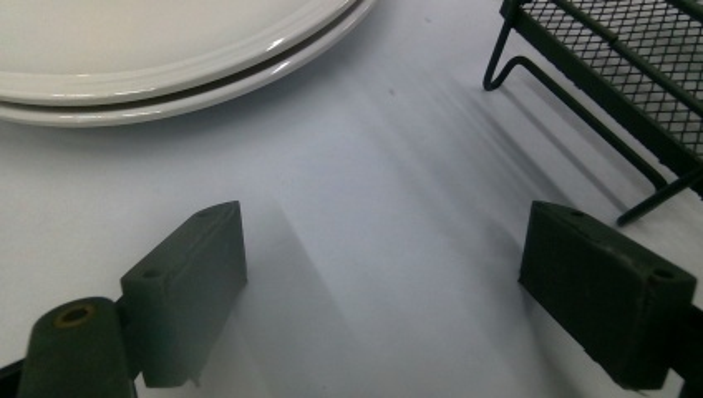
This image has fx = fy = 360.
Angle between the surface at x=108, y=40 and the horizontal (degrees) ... 2
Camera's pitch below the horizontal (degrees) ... 62
